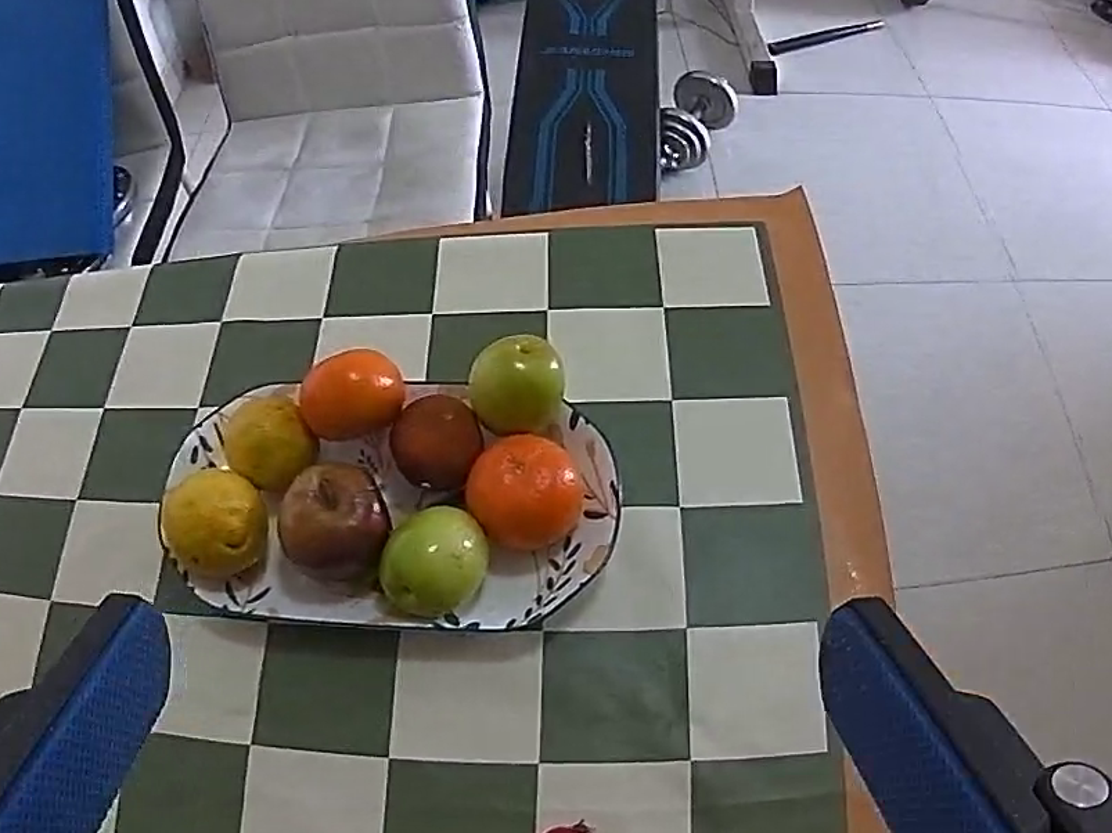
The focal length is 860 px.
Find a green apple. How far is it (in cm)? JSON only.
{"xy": [515, 385], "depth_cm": 45.9}
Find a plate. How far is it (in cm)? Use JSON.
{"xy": [532, 586], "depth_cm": 45.1}
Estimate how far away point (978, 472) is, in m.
1.196
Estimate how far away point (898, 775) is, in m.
0.085
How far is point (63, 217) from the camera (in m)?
1.045
